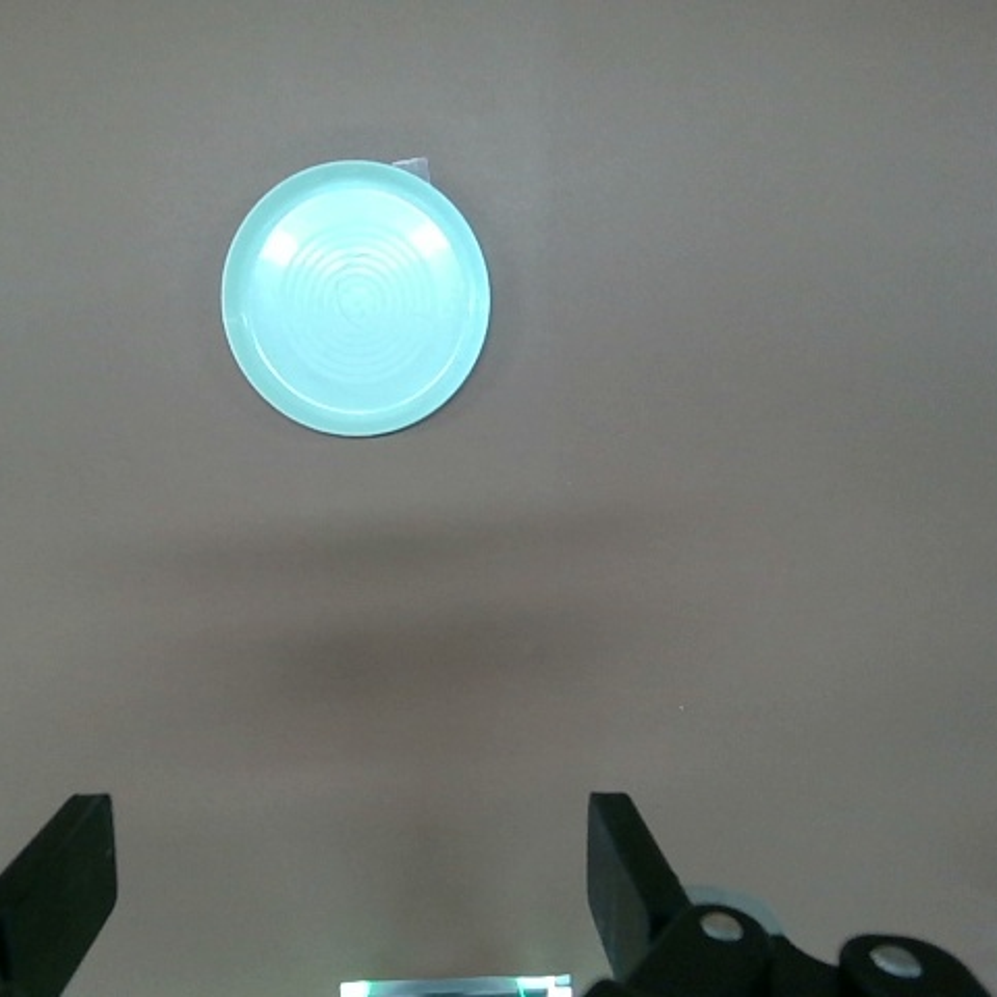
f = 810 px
**Grasp planning: width of the green plate?
A. 19 cm B. 5 cm C. 9 cm**
A

